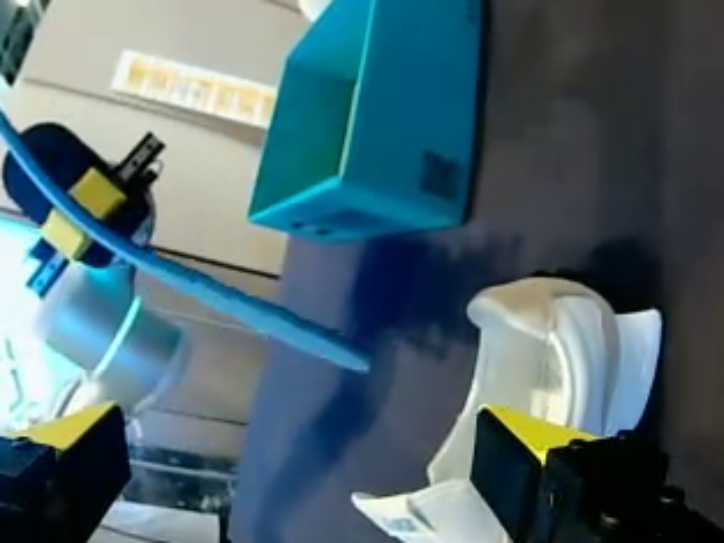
(1) Quick sanity check: point (x=597, y=146) more than 690 mm out from the camera? Yes or no?
Solution: No.
(2) I'm wondering how far point (x=65, y=477) is from point (x=438, y=144). A rough figure will do.
Solution: 449 mm.
(3) Which is nearer in depth, point (x=63, y=112) or point (x=320, y=135)?
Solution: Point (x=320, y=135).
